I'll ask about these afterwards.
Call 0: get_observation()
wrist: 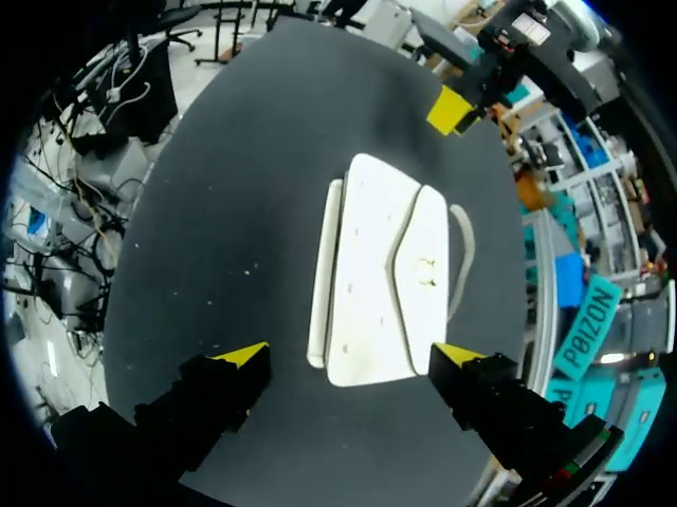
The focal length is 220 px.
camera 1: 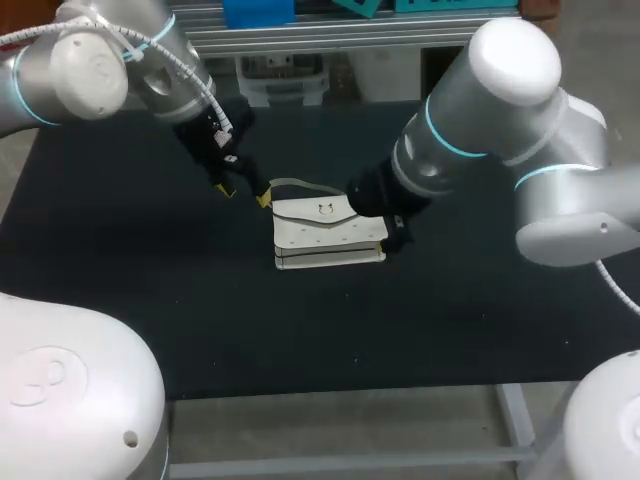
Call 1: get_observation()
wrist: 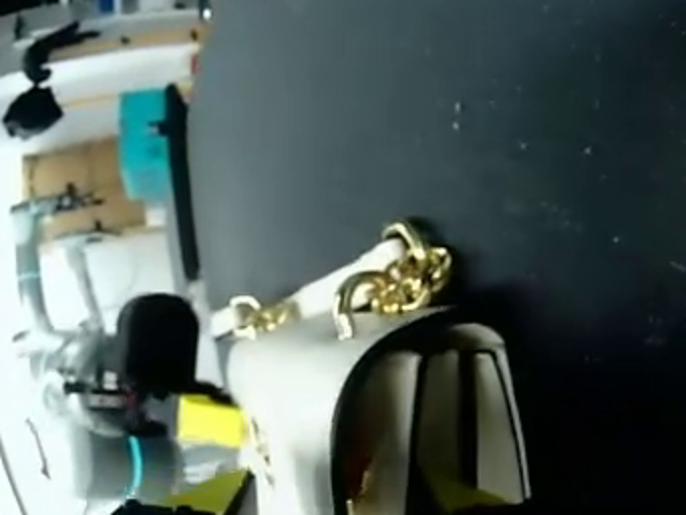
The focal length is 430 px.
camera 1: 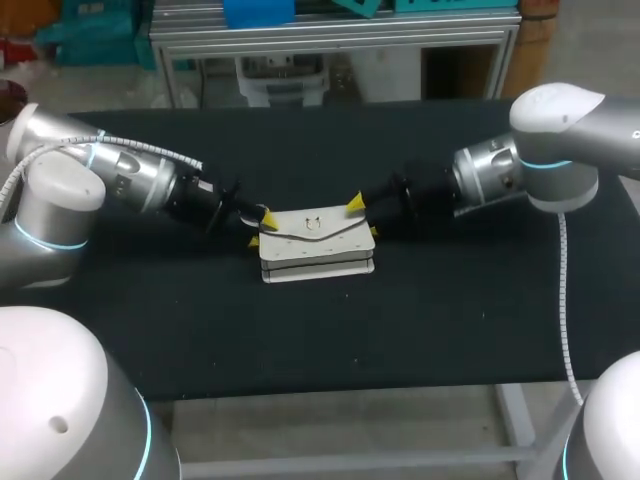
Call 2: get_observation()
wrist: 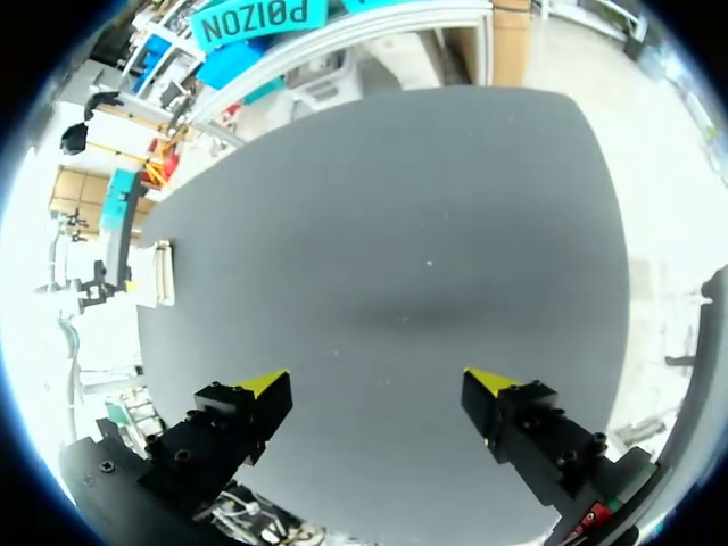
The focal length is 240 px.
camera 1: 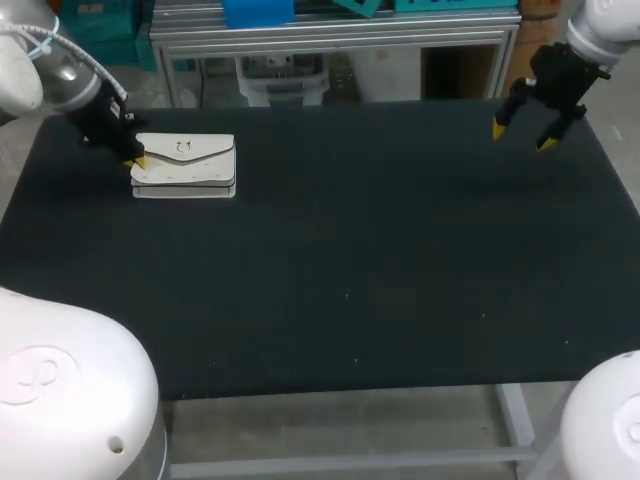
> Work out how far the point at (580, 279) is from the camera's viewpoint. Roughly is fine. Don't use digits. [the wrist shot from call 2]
Eighteen centimetres.
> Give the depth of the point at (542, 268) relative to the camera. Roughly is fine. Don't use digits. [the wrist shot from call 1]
Nine centimetres.
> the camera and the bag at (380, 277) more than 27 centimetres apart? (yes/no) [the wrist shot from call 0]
No.
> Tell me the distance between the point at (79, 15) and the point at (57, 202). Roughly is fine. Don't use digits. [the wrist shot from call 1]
Two hundred fifty-seven centimetres.
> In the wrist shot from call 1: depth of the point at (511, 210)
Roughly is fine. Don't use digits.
Ten centimetres.
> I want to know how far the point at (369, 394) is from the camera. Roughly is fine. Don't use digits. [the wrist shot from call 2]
Twenty-four centimetres.
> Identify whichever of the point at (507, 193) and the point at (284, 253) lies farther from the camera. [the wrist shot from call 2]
The point at (284, 253).
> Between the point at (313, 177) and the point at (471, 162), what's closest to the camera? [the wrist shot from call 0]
The point at (313, 177).
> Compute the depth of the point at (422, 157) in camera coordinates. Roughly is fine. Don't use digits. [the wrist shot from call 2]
Twenty-three centimetres.
